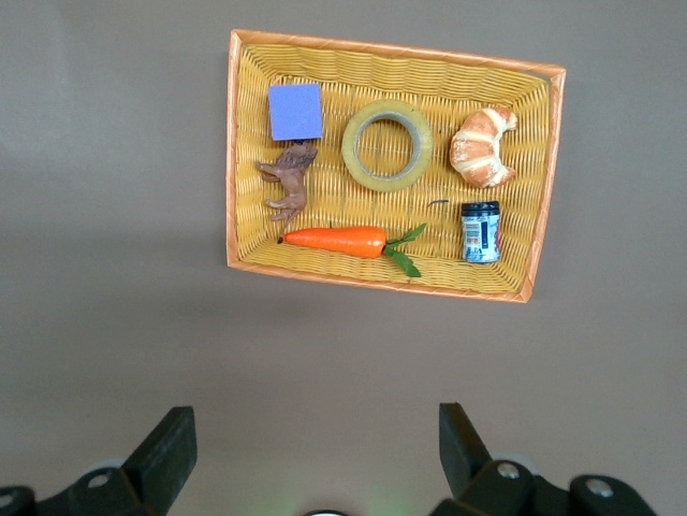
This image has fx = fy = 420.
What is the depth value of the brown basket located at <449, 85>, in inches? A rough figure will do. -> Around 20 in.
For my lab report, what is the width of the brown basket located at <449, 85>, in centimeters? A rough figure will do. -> Around 40 cm.
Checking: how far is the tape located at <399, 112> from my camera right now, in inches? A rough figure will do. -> Around 20 in.
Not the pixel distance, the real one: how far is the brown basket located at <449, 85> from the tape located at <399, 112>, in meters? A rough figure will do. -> Around 0.08 m.
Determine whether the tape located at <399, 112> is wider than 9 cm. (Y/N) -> Y.
